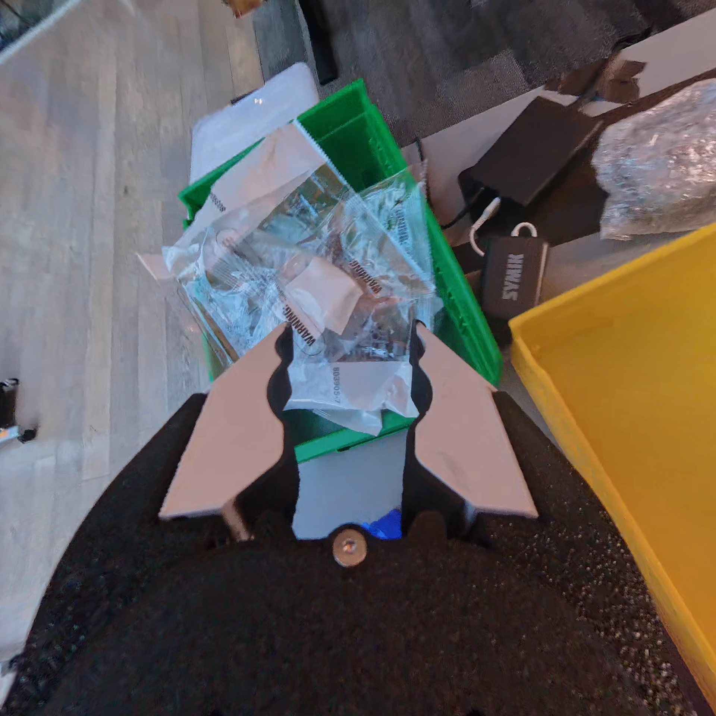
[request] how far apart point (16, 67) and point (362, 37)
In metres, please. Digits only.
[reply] 3.15
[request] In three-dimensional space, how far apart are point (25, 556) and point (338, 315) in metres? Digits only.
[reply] 2.03
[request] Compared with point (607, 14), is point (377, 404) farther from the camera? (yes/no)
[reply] No
